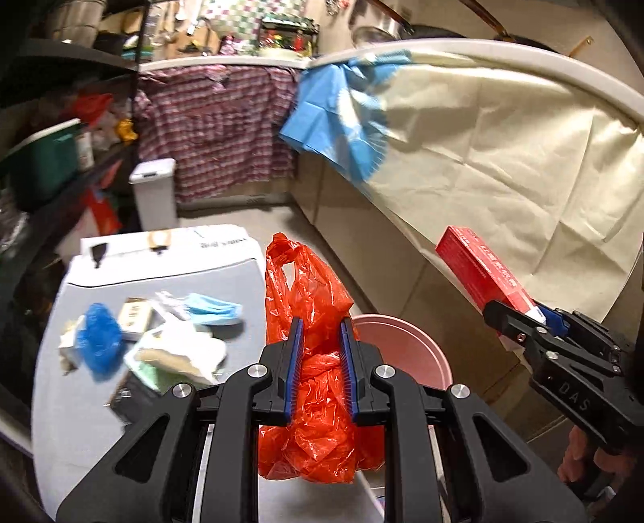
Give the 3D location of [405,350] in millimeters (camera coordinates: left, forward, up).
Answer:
(-168, 462, -180)

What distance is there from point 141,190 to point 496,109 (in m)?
1.134

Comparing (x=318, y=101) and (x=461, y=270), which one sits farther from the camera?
(x=318, y=101)

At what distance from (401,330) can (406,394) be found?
1.393 ft

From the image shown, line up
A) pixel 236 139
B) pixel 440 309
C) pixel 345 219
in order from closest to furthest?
1. pixel 440 309
2. pixel 345 219
3. pixel 236 139

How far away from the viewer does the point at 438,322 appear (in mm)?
491

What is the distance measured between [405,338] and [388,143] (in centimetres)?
41.2

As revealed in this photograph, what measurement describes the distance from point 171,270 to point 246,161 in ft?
2.868

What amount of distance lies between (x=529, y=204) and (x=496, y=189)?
0.064 m

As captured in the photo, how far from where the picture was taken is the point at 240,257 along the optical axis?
471 mm

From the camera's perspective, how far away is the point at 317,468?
84 millimetres

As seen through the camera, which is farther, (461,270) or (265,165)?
(265,165)

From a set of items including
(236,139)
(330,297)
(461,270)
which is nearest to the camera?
(330,297)

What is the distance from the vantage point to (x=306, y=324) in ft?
0.383

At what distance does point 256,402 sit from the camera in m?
0.066

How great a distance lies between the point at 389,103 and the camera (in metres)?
0.449

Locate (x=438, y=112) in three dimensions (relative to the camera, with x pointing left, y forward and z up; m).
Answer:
(-0.211, 0.355, 0.271)

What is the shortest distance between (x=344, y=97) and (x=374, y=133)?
0.774 feet

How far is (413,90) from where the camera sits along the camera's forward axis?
1.258ft

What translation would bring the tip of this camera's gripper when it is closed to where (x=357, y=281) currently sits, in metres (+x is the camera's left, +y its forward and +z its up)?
(-0.115, 0.679, -0.029)

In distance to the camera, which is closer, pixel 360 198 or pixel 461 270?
pixel 461 270

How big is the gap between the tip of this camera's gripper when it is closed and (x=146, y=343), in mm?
296

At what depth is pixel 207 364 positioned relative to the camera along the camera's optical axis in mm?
285

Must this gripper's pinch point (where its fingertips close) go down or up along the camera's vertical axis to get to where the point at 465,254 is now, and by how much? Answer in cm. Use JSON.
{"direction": "up", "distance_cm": 4.0}

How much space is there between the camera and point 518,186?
0.262 m

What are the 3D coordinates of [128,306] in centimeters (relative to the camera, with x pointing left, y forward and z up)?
(30.5, 29.6, -7.1)

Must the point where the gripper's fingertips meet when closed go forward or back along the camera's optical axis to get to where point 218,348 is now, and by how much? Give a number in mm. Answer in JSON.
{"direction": "forward", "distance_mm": 177}
